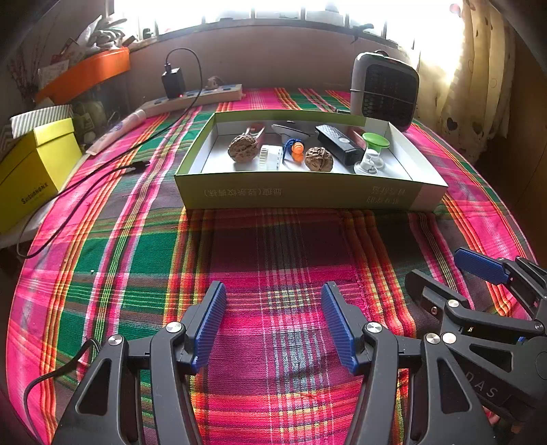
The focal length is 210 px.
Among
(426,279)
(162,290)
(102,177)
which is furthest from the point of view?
(102,177)

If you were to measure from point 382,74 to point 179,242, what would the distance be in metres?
0.35

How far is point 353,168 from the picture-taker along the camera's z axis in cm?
19.3

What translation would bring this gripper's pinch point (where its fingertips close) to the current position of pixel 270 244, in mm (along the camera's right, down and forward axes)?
(-2, -27, 18)

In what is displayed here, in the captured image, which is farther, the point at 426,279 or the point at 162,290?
the point at 162,290

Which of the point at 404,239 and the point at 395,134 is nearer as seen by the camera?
the point at 404,239

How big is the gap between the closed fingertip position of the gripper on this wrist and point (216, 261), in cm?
4.2

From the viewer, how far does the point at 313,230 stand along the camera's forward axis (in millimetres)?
155

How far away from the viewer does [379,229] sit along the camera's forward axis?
15.7 centimetres

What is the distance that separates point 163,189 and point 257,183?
0.11 meters

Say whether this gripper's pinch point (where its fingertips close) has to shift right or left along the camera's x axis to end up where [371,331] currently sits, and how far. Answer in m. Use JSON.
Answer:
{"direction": "right", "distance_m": 0.039}

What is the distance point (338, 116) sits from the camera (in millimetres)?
236

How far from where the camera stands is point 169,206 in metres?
0.17

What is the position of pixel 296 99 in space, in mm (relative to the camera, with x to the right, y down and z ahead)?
(50, -288, 389)

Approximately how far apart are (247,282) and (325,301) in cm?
5.0

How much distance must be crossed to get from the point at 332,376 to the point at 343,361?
3.2cm

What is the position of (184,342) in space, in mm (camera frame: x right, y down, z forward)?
(-35, 43, 70)

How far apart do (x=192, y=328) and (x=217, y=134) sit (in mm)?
248

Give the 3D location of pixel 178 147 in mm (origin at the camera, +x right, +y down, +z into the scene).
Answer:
(-126, -114, 244)

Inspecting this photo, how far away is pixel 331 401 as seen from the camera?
0.08 m

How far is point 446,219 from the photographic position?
0.543ft

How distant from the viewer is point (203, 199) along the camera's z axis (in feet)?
0.52

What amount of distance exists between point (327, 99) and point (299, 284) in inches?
17.76

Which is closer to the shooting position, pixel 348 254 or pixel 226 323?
pixel 226 323

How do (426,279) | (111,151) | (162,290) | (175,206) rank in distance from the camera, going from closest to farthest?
(426,279) → (162,290) → (175,206) → (111,151)

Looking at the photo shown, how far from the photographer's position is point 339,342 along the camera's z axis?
8.0 cm

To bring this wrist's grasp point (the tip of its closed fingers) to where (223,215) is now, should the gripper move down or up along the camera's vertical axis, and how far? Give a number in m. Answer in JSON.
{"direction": "up", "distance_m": 0.048}
